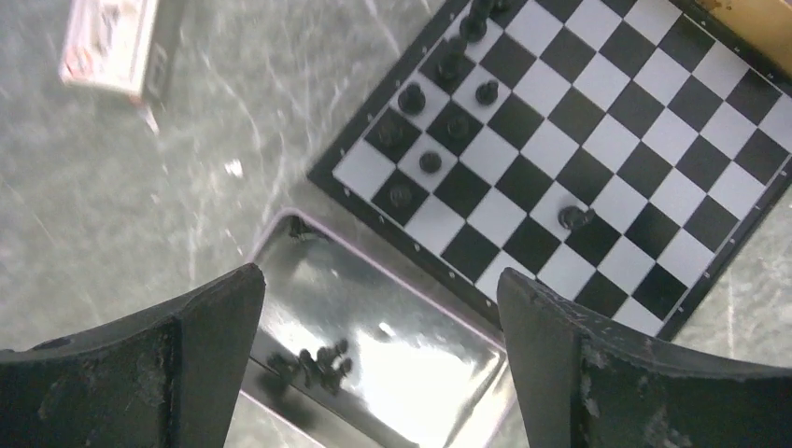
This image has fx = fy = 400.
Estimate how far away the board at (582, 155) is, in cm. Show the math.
Actual size ≈ 28.1 cm
Edges: (422, 31), (725, 266)
Size in pixels = √((725 - 422)² + (266 - 31)²) = 383 px
Distance = focal length × actual size / size in pixels = 400 × 28.1 / 383 = 29.3 cm
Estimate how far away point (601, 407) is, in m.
0.07
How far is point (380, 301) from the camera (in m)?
0.30
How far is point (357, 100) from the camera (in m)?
0.30
